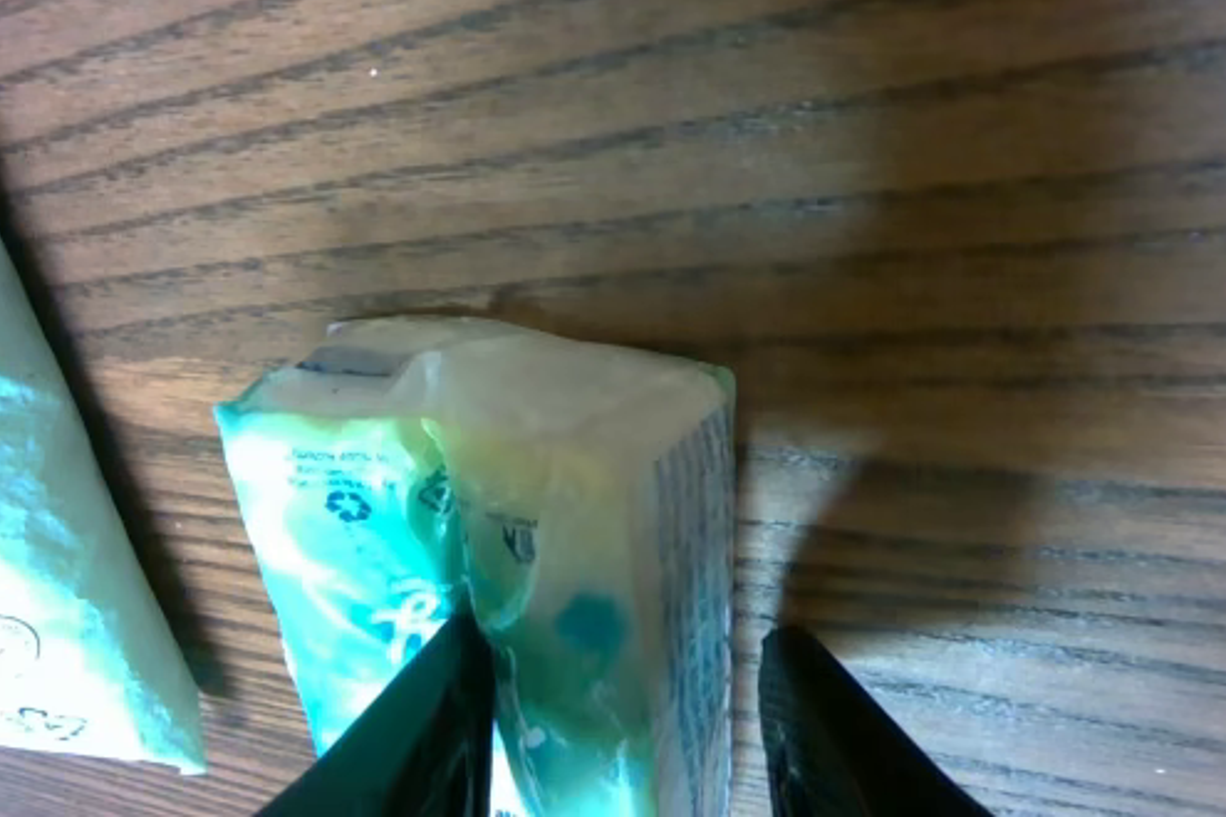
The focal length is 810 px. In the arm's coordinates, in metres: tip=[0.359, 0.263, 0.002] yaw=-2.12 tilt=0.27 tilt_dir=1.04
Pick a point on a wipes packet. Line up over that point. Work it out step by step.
Wipes packet: pixel (479, 461)
Where the gripper would land: (650, 662)
Error right in the picture ≈ -0.012 m
Error up in the picture ≈ 0.034 m
Picture right, in the arm's axes = (cos(yaw), sin(yaw)) = (cos(-2.12), sin(-2.12)) = (-0.522, -0.853)
Picture up, in the arm's axes = (-sin(yaw), cos(yaw)) = (0.853, -0.522)
Move = error right * picture right + error up * picture up = -0.012 * (-0.522, -0.853) + 0.034 * (0.853, -0.522) = (0.035, -0.008) m
New position = tip + move = (0.359, 0.263) + (0.035, -0.008) = (0.394, 0.255) m
Length of the move = sqrt(0.035^2 + (-0.008)^2) = 0.036 m
Already lined up (within 0.02 m)? 0.036 >= 0.02, so no
